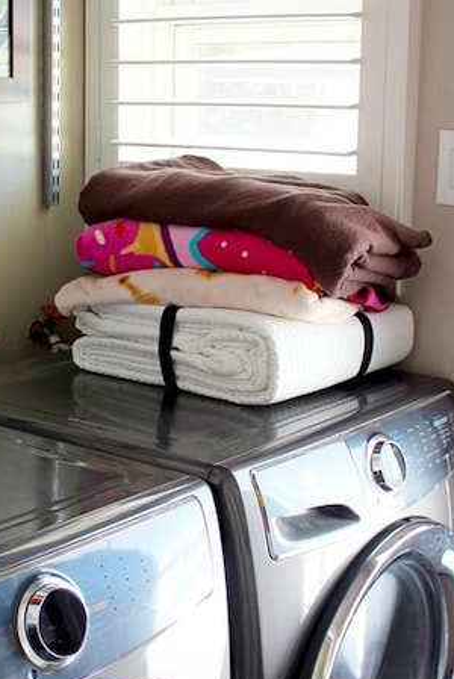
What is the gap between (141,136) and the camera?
2.40m

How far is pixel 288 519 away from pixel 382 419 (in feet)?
1.05

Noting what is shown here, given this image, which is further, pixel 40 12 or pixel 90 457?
pixel 40 12

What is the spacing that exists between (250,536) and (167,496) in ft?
0.47

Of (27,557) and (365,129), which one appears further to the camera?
(365,129)

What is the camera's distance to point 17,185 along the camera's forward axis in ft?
7.53

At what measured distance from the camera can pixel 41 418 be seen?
5.88 ft

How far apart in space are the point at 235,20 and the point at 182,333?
65cm

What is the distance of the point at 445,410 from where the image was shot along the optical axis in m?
2.06

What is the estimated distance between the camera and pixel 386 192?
2151mm

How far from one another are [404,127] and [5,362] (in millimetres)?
873

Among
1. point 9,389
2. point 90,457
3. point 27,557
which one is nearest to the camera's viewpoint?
point 27,557

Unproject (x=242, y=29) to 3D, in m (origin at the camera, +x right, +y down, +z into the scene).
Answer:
(0.03, -0.59, 2.26)

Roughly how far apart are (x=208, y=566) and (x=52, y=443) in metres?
0.33

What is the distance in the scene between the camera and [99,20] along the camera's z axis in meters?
2.37

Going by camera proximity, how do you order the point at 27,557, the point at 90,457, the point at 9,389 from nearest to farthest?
the point at 27,557 < the point at 90,457 < the point at 9,389

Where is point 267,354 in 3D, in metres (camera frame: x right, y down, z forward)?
(0.06, 0.02, 1.84)

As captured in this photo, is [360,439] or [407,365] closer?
[360,439]

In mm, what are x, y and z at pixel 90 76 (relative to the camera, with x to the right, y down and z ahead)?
(-278, -534, 2408)

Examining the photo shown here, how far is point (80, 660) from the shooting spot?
4.22ft

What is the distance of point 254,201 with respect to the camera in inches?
75.2

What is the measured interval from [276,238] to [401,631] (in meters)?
0.67

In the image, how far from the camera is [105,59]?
7.81 feet
